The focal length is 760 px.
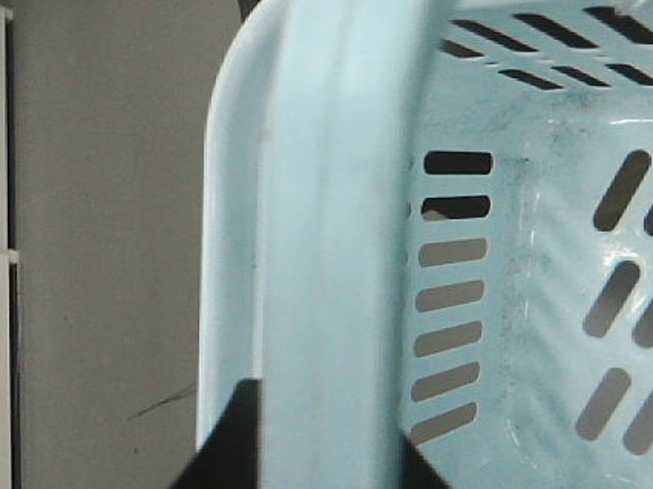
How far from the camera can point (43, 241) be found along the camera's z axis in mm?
2158

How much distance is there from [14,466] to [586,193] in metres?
2.035

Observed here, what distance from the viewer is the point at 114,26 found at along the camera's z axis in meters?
2.176

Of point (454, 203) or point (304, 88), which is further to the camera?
point (454, 203)

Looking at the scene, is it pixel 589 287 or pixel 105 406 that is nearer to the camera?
pixel 589 287

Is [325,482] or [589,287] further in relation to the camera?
[589,287]

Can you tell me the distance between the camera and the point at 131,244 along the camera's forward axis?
1938mm

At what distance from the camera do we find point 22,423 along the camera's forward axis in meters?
2.031

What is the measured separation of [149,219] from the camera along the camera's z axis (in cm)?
191.7

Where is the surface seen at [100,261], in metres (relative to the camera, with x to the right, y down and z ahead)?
(-0.598, 0.045, 1.994)

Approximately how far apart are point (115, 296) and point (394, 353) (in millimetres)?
1934

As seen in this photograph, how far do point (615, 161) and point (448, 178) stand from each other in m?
0.060

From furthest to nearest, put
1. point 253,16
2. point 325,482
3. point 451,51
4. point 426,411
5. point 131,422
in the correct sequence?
point 131,422 → point 426,411 → point 451,51 → point 253,16 → point 325,482

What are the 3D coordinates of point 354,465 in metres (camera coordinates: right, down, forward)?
(0.003, 0.022, 0.075)

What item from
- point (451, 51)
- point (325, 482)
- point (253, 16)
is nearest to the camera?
point (325, 482)

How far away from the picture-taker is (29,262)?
217.6 cm

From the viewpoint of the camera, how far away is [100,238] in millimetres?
2015

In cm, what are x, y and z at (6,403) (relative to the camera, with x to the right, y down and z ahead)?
(-85.5, 42.8, 202.2)

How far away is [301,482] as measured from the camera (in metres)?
0.075

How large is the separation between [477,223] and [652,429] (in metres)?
0.096

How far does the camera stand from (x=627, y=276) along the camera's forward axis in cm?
28.2

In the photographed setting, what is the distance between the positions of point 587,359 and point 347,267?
24.0 cm
